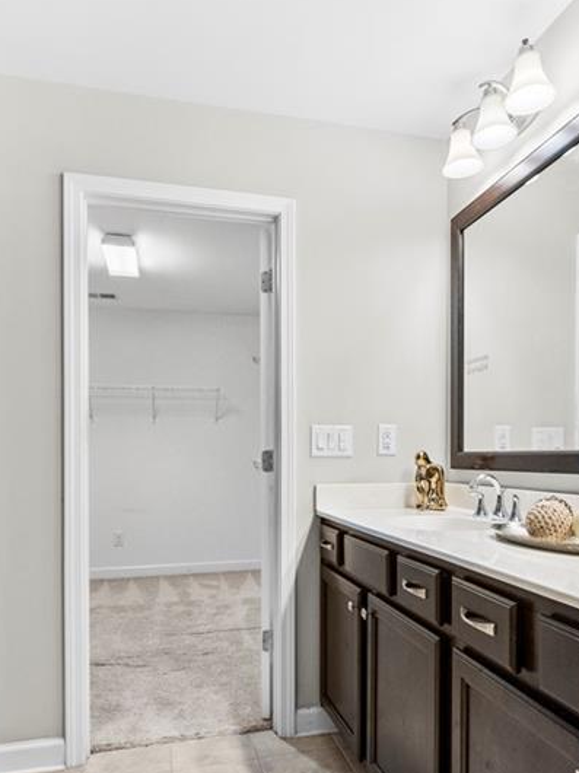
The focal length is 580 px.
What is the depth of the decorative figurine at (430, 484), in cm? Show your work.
Edges: (426, 452), (430, 511)
Physical span ≈ 23.7 cm
Apparent span = sqrt((430 - 426)^2 + (511 - 452)^2) = 59 px
Depth = focal length * physical span / apparent span = 580 * 23.7 / 59 = 233.0 cm
